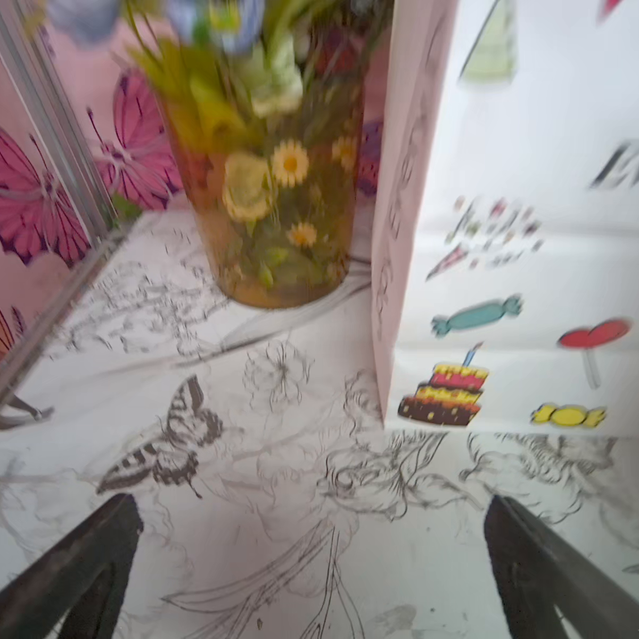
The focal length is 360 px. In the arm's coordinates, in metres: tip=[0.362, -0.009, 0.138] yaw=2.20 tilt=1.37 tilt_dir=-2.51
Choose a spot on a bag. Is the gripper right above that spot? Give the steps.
Bag: pixel (610, 258)
Where the gripper would land: (328, 638)
Gap right in the image ≈ 0.121 m
Gap up in the image ≈ 0.083 m
Image right, in the arm's axes = (cos(yaw), sin(yaw)) = (cos(2.20), sin(2.20)) = (-0.589, 0.808)
Image up, in the arm's axes = (-sin(yaw), cos(yaw)) = (-0.808, -0.589)
Move = gap right · image right + gap up · image up = 0.121 · (-0.589, 0.808) + 0.083 · (-0.808, -0.589) = (-0.138, 0.049) m
Goal = tip + move = (0.362, -0.009) + (-0.138, 0.049) = (0.224, 0.040) m
Distance to move = √((-0.138)² + 0.049²) = 0.146 m
Lined up (within 0.02 m)? 0.146 ≥ 0.02, so no
